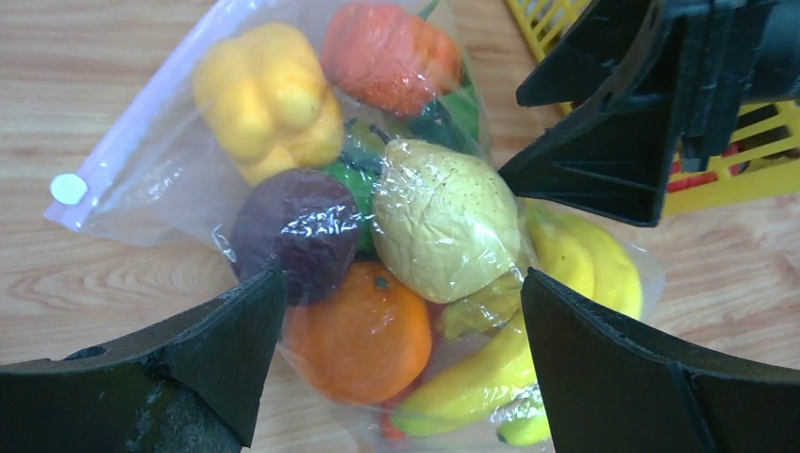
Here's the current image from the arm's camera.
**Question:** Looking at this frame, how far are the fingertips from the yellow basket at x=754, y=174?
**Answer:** 267 mm.

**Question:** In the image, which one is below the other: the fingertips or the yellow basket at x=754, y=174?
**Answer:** The fingertips.

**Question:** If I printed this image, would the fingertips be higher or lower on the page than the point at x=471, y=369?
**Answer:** Higher.

